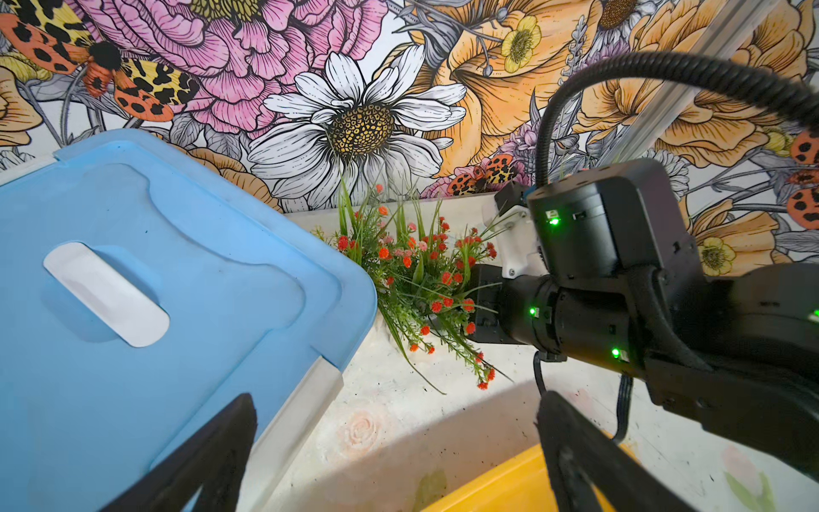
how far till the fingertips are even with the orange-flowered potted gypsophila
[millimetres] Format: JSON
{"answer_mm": 173}
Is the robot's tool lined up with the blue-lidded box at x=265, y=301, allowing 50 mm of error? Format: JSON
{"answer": false}
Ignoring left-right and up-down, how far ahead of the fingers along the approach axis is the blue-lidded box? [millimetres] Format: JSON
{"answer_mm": 110}
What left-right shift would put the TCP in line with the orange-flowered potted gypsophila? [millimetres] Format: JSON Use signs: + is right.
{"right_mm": 18}
